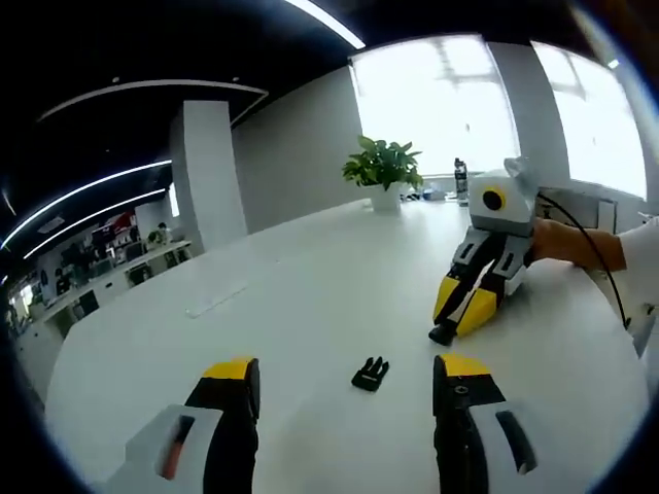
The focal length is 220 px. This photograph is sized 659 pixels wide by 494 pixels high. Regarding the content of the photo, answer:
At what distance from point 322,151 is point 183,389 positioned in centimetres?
287.7

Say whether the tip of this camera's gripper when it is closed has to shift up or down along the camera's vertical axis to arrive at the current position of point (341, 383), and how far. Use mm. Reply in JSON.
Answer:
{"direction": "down", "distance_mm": 46}

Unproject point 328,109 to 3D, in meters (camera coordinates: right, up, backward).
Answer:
(-0.124, 1.914, -2.313)

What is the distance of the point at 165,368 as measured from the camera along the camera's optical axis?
16.7 centimetres

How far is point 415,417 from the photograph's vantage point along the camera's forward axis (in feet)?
0.348

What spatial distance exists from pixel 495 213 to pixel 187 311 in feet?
1.528

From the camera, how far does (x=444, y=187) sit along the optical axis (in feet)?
6.734

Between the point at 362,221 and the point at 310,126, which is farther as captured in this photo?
the point at 310,126

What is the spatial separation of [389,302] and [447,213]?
24.39 inches

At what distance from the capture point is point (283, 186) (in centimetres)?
308.8

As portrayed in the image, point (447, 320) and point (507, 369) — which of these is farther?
point (447, 320)

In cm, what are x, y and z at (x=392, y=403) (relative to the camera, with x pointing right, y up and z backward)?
(3.7, -9.9, -12.3)

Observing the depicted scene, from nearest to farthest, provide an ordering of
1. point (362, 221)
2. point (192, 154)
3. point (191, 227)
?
point (362, 221) → point (192, 154) → point (191, 227)

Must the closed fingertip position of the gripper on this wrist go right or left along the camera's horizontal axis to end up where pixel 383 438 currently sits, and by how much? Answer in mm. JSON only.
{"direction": "right", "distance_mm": 30}

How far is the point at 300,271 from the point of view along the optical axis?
0.404 metres

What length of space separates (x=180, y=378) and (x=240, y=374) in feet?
0.514

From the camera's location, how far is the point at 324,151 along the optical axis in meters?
2.573

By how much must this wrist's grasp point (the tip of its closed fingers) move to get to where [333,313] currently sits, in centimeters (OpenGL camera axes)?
(-0.4, -1.3, -12.8)

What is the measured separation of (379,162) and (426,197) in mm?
490

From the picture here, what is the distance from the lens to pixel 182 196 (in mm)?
2417

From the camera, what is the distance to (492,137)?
1623 millimetres

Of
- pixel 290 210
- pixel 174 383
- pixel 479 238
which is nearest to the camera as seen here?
pixel 174 383

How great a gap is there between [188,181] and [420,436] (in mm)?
3143

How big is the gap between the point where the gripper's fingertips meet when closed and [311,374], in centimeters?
6.4

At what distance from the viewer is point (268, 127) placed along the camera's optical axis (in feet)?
9.356

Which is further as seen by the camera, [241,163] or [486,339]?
[241,163]

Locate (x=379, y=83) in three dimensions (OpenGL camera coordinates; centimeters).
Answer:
(48.5, 209.2, -194.4)
